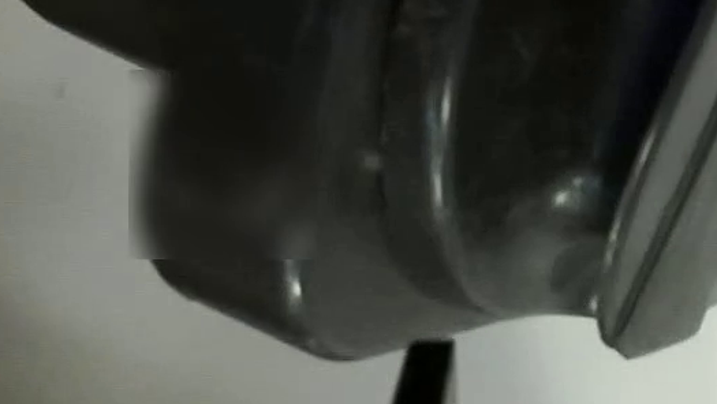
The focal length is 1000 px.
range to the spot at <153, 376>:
960 millimeters
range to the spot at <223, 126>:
198 millimeters
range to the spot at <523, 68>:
193 millimeters
